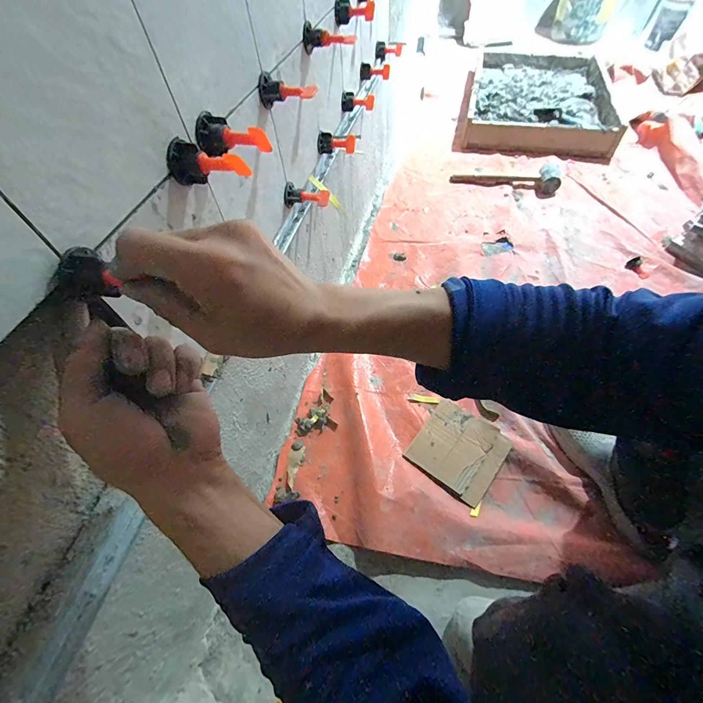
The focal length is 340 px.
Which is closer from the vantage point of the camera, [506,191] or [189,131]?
[189,131]

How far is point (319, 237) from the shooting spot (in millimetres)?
699

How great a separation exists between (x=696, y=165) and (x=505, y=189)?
1.900ft

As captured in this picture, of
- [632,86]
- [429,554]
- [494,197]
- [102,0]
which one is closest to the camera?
[102,0]

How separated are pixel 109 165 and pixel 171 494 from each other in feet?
0.685

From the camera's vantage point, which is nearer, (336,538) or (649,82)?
(336,538)

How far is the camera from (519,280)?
90.4 centimetres

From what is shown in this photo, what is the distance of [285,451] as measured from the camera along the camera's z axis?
26.26 inches

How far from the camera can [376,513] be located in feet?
1.890

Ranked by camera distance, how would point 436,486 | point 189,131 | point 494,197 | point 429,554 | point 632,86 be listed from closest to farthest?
point 189,131, point 429,554, point 436,486, point 494,197, point 632,86

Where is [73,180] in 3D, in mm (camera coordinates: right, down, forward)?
(-161, -100, 199)

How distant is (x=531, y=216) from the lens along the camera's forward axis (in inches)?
41.88

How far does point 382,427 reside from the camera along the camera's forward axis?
2.235 feet

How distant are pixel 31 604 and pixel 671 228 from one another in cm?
146.5

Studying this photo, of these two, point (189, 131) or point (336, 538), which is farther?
point (336, 538)

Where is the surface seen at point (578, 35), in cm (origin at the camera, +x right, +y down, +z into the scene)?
(122.2, -169.8, 183.9)

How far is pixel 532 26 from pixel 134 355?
2894 mm

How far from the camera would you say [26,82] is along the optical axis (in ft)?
0.558

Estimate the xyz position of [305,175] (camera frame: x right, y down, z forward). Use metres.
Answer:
(-0.071, -0.271, 0.529)

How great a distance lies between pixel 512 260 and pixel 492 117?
738 millimetres

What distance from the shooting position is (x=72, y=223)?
0.660ft

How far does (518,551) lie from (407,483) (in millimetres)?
199

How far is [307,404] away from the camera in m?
0.724
